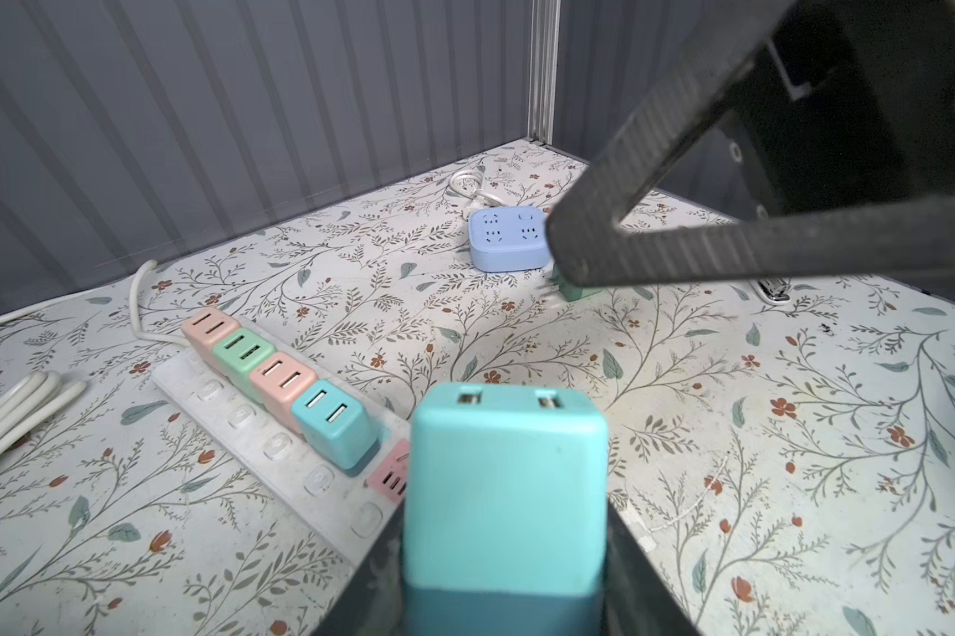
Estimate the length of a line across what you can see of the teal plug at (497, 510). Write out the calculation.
True size ≈ 3.9 cm
Edge pixels: (404, 508), (606, 514)
Size in the image = √((606 - 404)² + (514 - 508)²) = 202 px
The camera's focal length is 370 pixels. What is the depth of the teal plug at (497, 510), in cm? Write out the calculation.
Depth = focal length · true size / size in the image = 370 · 3.9 / 202 = 7.1 cm
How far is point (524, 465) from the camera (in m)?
0.070
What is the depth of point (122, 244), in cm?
45.4
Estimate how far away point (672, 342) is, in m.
0.353
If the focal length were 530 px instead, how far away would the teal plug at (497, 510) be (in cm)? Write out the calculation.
Depth = focal length · true size / size in the image = 530 · 3.9 / 202 = 10.2 cm
